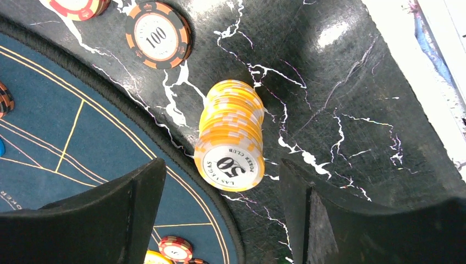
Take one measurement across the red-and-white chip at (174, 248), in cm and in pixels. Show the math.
Physical size ≈ 4.1 cm
Opposite edges: (158, 245), (192, 252)
Apparent size = √((192 − 158)² + (252 − 245)²) = 35 px
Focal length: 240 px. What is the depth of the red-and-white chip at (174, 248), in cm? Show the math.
Distance from the camera = focal length × physical size / apparent size = 240 × 4.1 / 35 = 28.1 cm
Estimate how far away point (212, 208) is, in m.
0.24
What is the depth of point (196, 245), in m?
0.28
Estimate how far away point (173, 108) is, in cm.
18.5
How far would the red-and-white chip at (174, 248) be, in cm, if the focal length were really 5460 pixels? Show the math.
Distance from the camera = focal length × physical size / apparent size = 5460 × 4.1 / 35 = 639.6 cm
